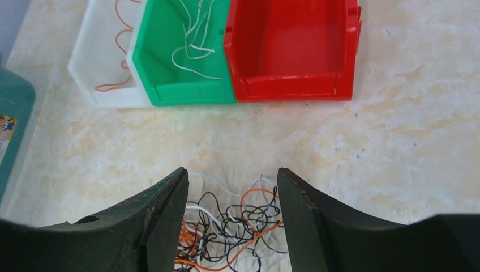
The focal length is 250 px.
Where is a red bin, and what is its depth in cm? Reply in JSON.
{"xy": [290, 42], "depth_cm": 30.4}
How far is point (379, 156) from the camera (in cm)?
23.5
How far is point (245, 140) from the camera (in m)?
0.29
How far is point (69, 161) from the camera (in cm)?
40.3
